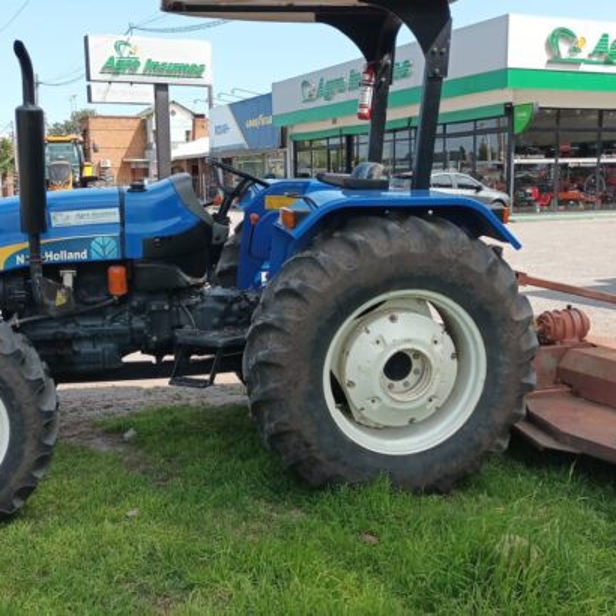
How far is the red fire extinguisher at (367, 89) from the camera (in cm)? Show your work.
Edge pixels: (370, 64), (363, 120)
True size: about 30.4 cm
Size in pixels = sqrt((370 - 363)^2 + (120 - 64)^2) = 56 px
Focal length: about 810 px
Distance = focal length * true size / size in pixels = 810 * 30.4 / 56 = 439.7 cm
